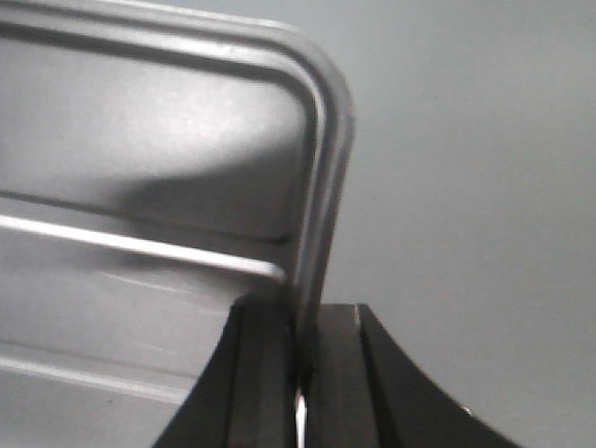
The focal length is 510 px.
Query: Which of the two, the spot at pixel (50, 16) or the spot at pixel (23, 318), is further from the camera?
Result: The spot at pixel (23, 318).
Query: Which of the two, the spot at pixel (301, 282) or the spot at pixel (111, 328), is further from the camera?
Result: The spot at pixel (111, 328).
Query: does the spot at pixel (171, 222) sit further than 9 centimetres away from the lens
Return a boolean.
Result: True
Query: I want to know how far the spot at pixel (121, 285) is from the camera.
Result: 13.1 centimetres.
